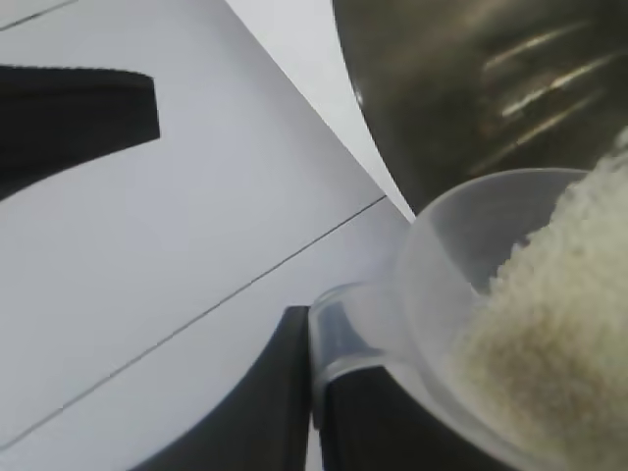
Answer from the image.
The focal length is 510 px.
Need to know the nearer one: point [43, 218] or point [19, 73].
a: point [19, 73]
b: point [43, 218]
a
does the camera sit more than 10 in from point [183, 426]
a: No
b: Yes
b
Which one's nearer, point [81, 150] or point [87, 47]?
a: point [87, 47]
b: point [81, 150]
b
